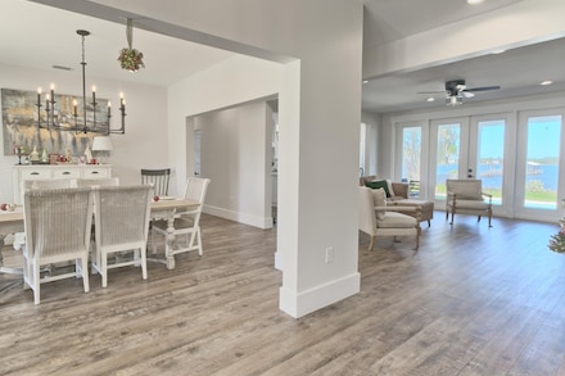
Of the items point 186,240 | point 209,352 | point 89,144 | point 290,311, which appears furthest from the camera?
point 89,144

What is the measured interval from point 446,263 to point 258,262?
2.27m

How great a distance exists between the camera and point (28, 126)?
4.51 metres

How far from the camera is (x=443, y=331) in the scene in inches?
97.8

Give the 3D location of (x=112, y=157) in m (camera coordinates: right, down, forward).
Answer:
(-3.08, -0.56, 5.43)

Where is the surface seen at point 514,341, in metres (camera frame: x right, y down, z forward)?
(1.56, 1.05, 2.39)

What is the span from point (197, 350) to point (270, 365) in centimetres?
48

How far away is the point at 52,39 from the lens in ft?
11.2

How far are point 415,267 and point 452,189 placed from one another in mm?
3814

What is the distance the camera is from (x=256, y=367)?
6.30ft

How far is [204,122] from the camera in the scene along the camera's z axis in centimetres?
713

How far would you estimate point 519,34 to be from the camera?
9.63ft

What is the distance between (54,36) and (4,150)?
2.19 metres

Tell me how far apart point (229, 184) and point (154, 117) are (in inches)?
77.1

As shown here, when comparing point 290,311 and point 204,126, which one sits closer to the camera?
point 290,311

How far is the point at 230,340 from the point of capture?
2.18 meters

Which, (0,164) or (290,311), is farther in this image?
(0,164)

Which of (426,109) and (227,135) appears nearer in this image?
(227,135)

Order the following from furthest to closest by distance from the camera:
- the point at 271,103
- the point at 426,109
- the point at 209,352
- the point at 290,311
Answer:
the point at 426,109, the point at 271,103, the point at 290,311, the point at 209,352

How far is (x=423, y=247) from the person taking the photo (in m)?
4.89

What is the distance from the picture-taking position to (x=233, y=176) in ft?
21.1

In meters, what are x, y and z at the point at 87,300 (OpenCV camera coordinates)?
(-1.70, 0.98, 2.64)

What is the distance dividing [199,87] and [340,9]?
302 cm
